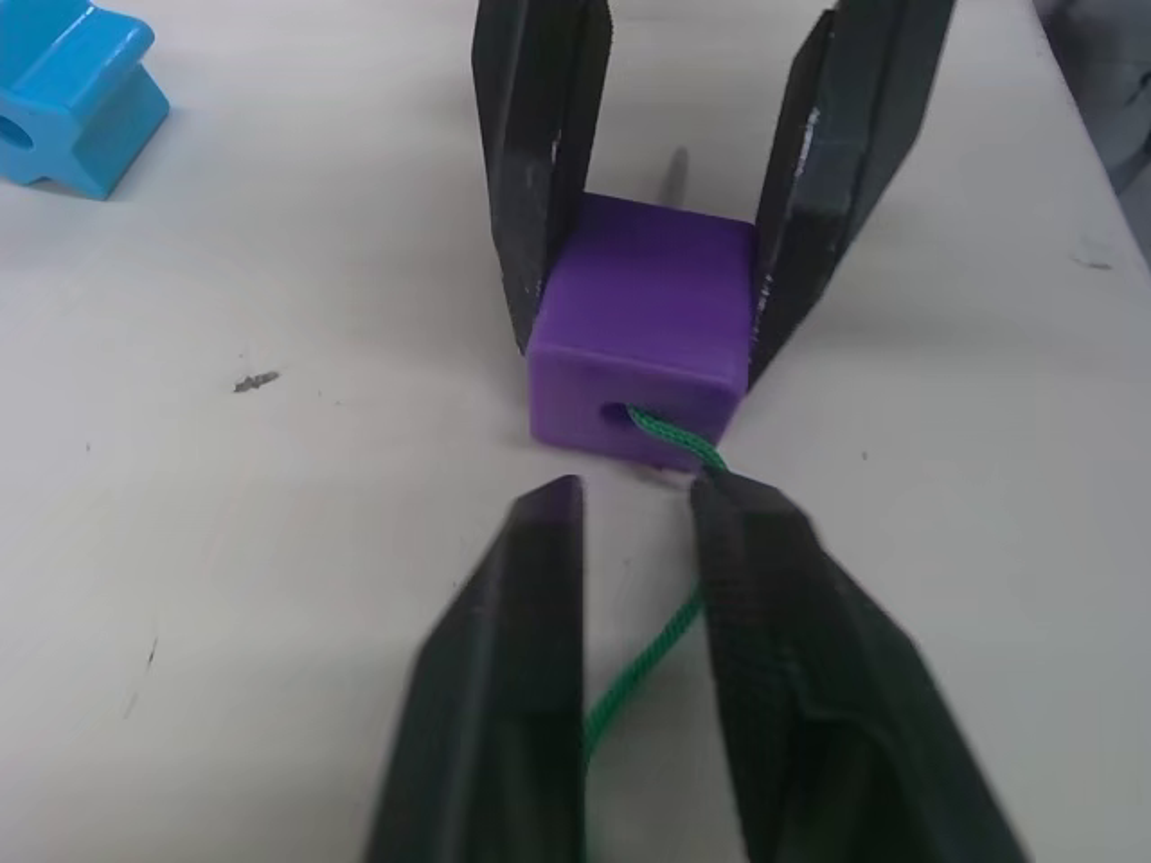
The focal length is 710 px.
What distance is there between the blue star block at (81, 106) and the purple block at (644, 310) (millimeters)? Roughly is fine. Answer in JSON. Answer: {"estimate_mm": 113}
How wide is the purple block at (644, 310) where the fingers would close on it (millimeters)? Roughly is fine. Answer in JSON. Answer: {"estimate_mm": 28}
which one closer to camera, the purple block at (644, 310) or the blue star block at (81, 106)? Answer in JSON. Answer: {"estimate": "purple block"}
